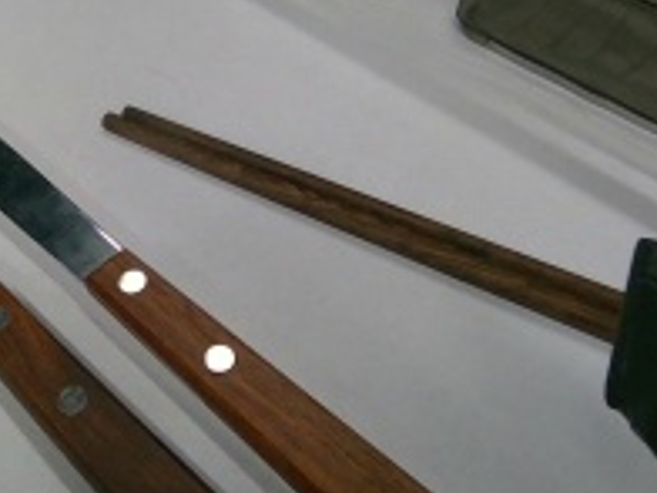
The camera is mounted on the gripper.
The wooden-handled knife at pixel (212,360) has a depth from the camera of 14.5 cm.
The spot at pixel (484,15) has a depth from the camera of 21.6 cm.
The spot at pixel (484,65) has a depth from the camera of 21.7 cm.
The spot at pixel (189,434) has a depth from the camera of 14.4 cm.
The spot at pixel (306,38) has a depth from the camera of 22.0 cm.
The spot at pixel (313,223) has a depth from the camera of 17.8 cm.
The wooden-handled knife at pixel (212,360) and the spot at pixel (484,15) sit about 13.2 cm from each other.
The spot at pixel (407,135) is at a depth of 19.8 cm.
